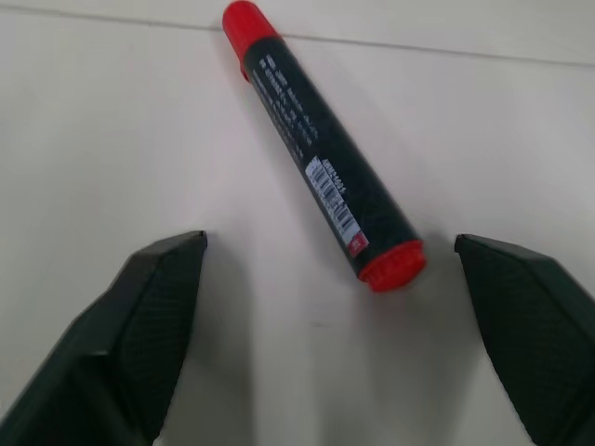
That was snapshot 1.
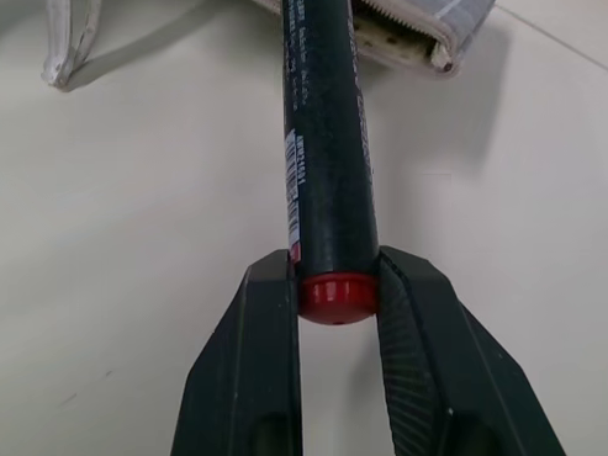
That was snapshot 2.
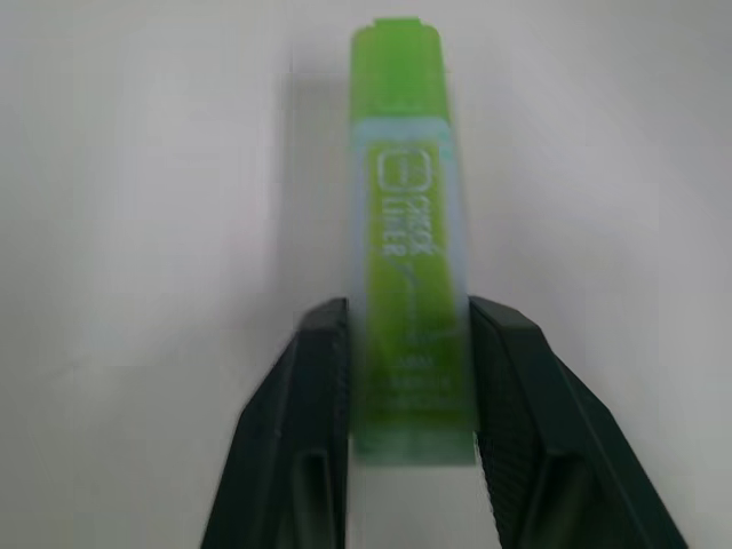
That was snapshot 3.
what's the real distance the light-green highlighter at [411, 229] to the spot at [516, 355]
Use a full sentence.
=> The spot at [516, 355] lies at a distance from the light-green highlighter at [411, 229] of about 3.2 cm.
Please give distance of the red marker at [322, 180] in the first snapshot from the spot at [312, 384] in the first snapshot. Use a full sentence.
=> The distance separating the red marker at [322, 180] in the first snapshot and the spot at [312, 384] in the first snapshot is roughly 5.0 cm.
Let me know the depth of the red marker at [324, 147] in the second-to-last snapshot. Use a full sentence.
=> The depth at the red marker at [324, 147] in the second-to-last snapshot is 10.0 cm.
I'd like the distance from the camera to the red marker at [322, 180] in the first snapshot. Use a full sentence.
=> The red marker at [322, 180] in the first snapshot is at a depth of 9.5 cm.
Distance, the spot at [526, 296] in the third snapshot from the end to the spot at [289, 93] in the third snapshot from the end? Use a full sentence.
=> The 3D distance between the spot at [526, 296] in the third snapshot from the end and the spot at [289, 93] in the third snapshot from the end comes to 7.6 cm.
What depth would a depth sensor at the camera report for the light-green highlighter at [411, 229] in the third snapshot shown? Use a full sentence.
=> From the lens, the light-green highlighter at [411, 229] in the third snapshot shown is about 8.8 cm away.
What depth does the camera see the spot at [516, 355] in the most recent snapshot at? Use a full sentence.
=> The spot at [516, 355] in the most recent snapshot appears at a camera distance of 6.8 cm.
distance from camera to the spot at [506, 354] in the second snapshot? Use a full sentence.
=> Relative to the camera, the spot at [506, 354] in the second snapshot sits at a depth of 6.7 cm.
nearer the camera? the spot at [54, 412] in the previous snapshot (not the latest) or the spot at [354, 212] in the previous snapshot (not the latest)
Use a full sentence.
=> The nearer to the camera, of the spot at [54, 412] in the previous snapshot (not the latest) and the spot at [354, 212] in the previous snapshot (not the latest), is the spot at [354, 212] in the previous snapshot (not the latest).
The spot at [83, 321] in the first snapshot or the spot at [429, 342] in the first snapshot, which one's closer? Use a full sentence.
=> Weighing the spot at [429, 342] in the first snapshot against the spot at [83, 321] in the first snapshot for camera distance, the nearer is the spot at [83, 321] in the first snapshot.
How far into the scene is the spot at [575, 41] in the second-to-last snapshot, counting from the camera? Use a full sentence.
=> Relative to the camera, the spot at [575, 41] in the second-to-last snapshot sits at a depth of 29.8 cm.
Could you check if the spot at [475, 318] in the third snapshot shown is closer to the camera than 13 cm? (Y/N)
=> Y
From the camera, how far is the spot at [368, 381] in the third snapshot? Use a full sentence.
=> Relative to the camera, the spot at [368, 381] in the third snapshot sits at a depth of 8.1 cm.
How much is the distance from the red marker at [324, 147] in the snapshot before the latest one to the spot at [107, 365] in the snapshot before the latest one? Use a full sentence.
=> A straight line from the red marker at [324, 147] in the snapshot before the latest one to the spot at [107, 365] in the snapshot before the latest one would be 8.1 cm long.
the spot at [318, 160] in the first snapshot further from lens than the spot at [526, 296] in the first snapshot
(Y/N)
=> Y
